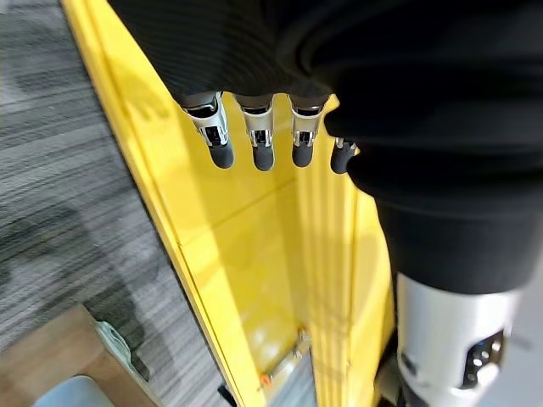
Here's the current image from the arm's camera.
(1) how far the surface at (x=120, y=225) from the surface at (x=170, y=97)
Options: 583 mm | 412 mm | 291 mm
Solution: 291 mm
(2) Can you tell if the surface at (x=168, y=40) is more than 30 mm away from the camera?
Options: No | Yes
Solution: Yes
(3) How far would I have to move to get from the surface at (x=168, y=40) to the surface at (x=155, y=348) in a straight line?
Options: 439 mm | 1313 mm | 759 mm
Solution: 759 mm
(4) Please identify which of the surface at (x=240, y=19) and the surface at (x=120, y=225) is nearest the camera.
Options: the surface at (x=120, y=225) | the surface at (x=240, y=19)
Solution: the surface at (x=240, y=19)
